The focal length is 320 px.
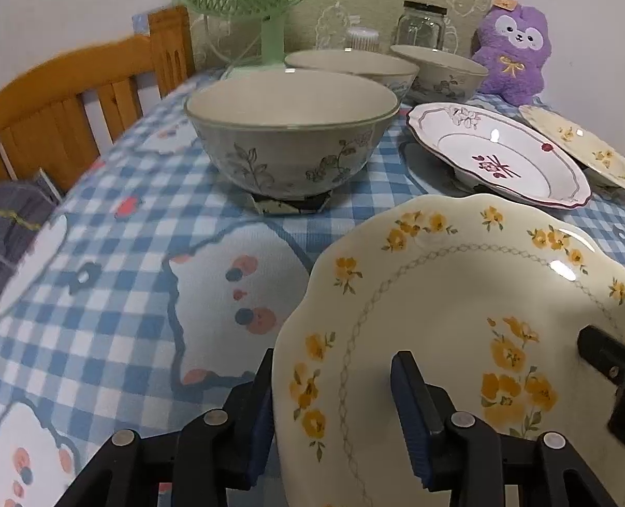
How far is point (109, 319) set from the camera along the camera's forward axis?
148 millimetres

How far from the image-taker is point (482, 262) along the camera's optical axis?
0.497 feet

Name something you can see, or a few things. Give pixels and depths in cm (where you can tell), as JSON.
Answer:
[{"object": "yellow-flowered plate", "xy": [463, 318], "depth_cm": 13.7}, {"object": "blue checked tablecloth", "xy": [125, 277], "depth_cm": 16.8}, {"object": "wooden chair", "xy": [63, 111]}, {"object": "red-trimmed plate", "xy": [498, 157], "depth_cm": 26.1}]

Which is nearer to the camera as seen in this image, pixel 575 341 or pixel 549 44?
pixel 575 341

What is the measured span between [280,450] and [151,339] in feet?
0.315

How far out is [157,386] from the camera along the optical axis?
4.88 inches

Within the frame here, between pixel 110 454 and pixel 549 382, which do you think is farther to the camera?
pixel 549 382

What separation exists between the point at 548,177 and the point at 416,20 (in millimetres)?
333

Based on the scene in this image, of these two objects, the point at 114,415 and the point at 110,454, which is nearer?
the point at 110,454

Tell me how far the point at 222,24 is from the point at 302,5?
148mm

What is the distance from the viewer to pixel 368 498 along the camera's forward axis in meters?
0.080

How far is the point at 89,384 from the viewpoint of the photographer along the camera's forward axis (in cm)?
12.1

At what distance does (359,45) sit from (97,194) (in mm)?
433

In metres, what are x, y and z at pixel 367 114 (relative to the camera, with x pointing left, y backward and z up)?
(-0.034, -0.190, 0.091)

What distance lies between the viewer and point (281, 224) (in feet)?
0.641

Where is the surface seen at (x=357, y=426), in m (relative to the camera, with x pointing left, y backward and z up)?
(-0.015, -0.100, -0.061)

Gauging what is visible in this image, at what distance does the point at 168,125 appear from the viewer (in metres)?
0.313

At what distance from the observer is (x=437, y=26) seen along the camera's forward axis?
384 mm
